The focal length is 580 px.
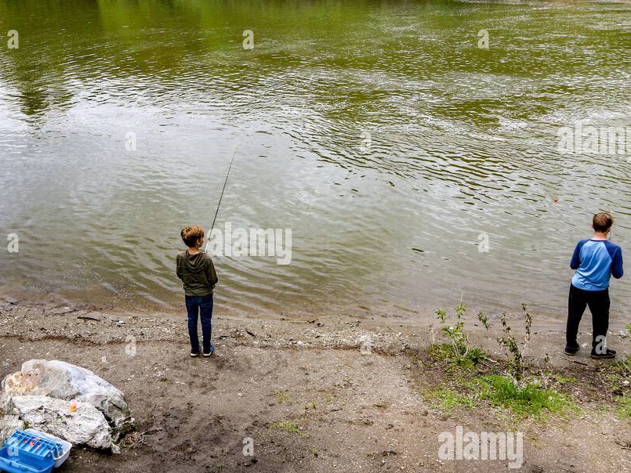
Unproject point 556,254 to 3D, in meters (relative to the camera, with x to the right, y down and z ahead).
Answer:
(5.35, 0.43, 13.67)

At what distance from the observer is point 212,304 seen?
9001 mm

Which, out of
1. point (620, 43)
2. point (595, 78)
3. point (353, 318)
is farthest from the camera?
point (620, 43)

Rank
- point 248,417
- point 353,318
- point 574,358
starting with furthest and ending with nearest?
point 353,318 > point 574,358 > point 248,417

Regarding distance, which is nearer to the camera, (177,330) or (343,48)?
(177,330)

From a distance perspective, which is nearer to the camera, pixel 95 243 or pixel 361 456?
pixel 361 456

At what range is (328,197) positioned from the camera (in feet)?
53.7

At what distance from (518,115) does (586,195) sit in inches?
291

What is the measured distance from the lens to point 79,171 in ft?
59.2

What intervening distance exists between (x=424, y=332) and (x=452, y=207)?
19.9 feet

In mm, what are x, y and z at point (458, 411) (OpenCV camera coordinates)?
(1895, 2349, 7818)

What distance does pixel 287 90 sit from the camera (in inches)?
1053

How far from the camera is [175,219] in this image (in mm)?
14947

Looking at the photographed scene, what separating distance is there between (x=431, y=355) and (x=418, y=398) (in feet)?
4.58

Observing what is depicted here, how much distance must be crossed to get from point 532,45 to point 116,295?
30991 mm

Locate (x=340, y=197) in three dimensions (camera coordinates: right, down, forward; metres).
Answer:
(0.65, -1.05, 16.36)

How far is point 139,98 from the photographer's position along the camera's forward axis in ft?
84.9

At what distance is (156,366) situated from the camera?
8.75 metres

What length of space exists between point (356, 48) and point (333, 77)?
7341 millimetres

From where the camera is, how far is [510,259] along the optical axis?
1343cm

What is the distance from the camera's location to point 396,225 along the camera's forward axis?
14861 millimetres

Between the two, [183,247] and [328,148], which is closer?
[183,247]

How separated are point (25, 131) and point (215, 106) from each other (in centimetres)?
764
